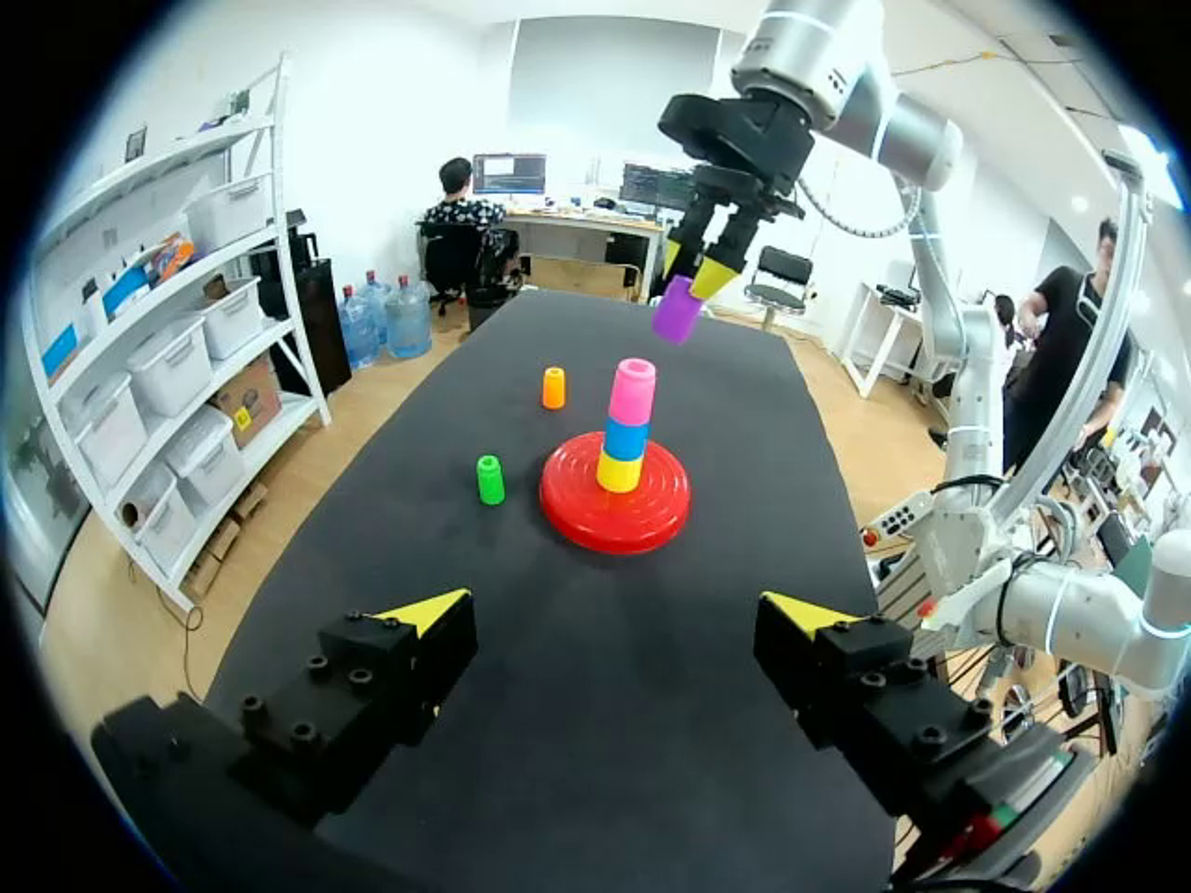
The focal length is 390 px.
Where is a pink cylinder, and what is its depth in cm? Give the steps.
Pixel: (629, 408)
Edges: (627, 425), (638, 359)
Size in the image = √((638 - 627)² + (425 - 359)²) = 67 px
True size ≈ 6.3 cm
Distance = focal length × true size / size in the image = 390 × 6.3 / 67 = 36.7 cm
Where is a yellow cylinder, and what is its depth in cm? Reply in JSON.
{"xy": [618, 475], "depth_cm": 41.4}
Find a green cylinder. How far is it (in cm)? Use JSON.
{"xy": [490, 475], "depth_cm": 39.7}
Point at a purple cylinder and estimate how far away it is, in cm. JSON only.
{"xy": [676, 315], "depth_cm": 30.6}
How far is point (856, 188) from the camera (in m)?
1.997
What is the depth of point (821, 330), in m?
2.757
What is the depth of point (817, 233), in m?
2.324
